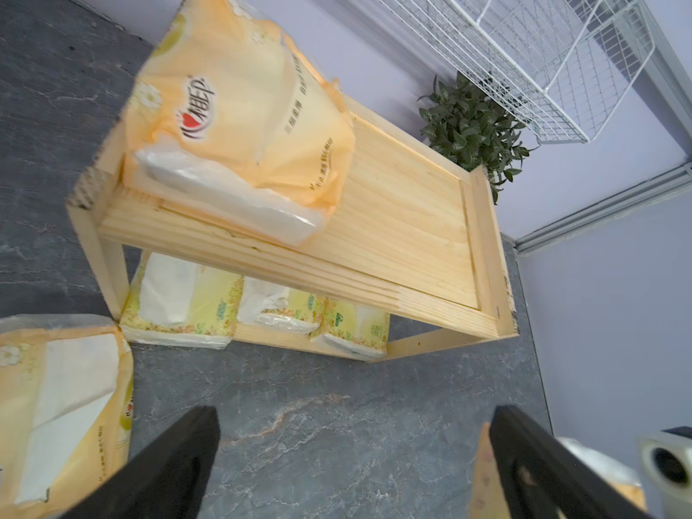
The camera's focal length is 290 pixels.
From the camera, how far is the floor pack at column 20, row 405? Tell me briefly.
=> In camera coordinates, the floor pack at column 20, row 405 has a depth of 0.223 m.
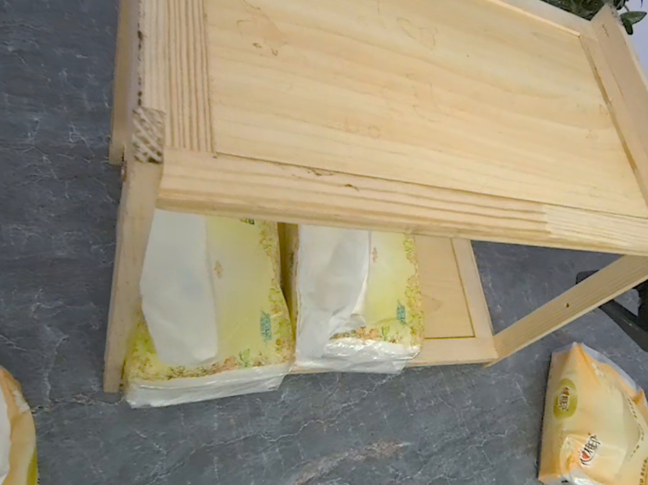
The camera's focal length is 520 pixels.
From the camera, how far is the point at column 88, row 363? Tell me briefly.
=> In camera coordinates, the point at column 88, row 363 has a depth of 0.357 m.
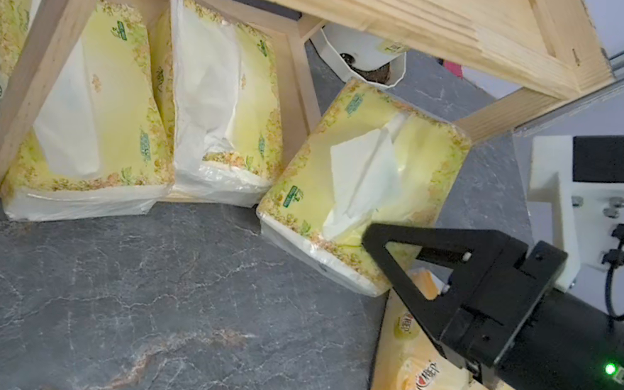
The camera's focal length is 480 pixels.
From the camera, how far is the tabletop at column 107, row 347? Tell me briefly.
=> In camera coordinates, the tabletop at column 107, row 347 has a depth of 0.283 m.
